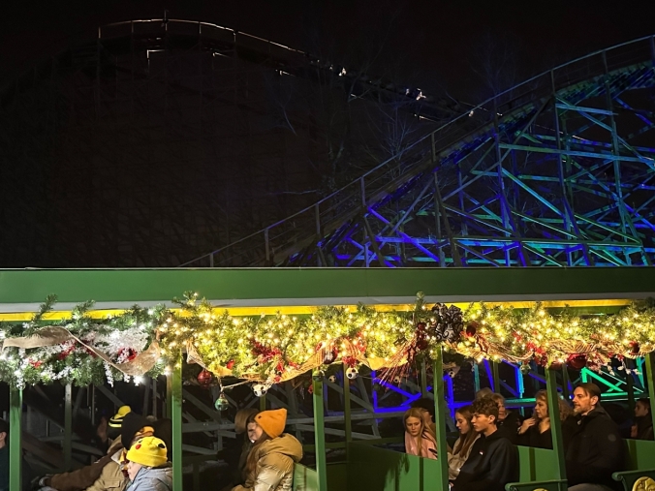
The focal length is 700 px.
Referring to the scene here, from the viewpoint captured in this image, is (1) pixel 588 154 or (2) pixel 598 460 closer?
(2) pixel 598 460

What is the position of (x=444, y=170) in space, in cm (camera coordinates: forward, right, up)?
(1986, 333, 212)

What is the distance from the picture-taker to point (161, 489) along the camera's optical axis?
4897 mm

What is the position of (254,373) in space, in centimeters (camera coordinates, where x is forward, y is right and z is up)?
(513, -53, -93)

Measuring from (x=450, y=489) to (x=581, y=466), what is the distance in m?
1.28

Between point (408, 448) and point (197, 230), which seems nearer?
point (408, 448)

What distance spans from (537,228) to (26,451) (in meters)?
18.7

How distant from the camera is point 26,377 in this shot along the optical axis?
4806 mm

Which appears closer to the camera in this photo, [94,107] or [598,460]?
[598,460]

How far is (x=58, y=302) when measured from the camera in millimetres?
4912

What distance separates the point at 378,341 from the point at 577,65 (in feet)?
49.6

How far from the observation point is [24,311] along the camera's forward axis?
4.91 meters

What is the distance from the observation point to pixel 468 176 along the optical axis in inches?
803

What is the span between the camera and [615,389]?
1605cm

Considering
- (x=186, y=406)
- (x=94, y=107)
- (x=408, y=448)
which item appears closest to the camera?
(x=408, y=448)

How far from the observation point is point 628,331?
571 centimetres

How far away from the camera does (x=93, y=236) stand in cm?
2549

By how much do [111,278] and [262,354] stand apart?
3.82ft

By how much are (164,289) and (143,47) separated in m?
21.5

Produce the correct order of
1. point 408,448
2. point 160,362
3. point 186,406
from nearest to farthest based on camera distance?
1. point 160,362
2. point 408,448
3. point 186,406

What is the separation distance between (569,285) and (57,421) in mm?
8066

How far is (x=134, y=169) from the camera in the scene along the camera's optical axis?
24493 millimetres

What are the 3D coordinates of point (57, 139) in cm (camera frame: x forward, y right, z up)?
(2403, -878, 342)
